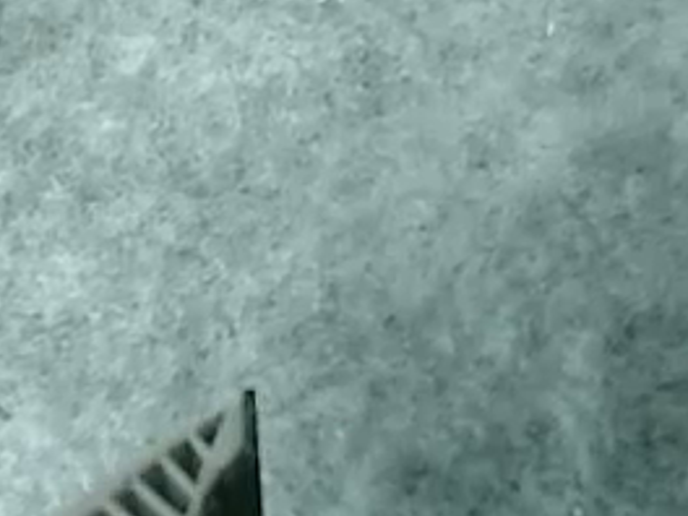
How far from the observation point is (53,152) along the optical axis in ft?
0.565

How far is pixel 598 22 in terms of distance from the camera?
149mm

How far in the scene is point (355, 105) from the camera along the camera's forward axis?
0.158m

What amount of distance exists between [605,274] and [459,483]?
32mm

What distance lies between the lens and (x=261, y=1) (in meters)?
0.164

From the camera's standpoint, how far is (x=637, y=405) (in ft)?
0.474

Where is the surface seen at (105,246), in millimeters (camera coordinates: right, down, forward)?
(-34, -2, 168)

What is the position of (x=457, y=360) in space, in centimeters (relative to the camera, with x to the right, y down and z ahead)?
(1.4, 1.3, 15.1)

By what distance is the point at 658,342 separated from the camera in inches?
5.67

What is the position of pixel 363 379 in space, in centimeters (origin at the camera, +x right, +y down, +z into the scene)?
(0.3, 1.6, 15.5)

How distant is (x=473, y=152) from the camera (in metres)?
0.153

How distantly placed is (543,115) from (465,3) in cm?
1.9

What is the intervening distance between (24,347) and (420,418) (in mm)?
59

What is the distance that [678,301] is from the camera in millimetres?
142

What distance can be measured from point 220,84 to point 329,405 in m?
0.047

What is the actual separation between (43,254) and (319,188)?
4.3 centimetres

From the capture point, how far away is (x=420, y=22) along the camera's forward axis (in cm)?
15.6

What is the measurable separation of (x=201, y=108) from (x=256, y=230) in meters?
0.019
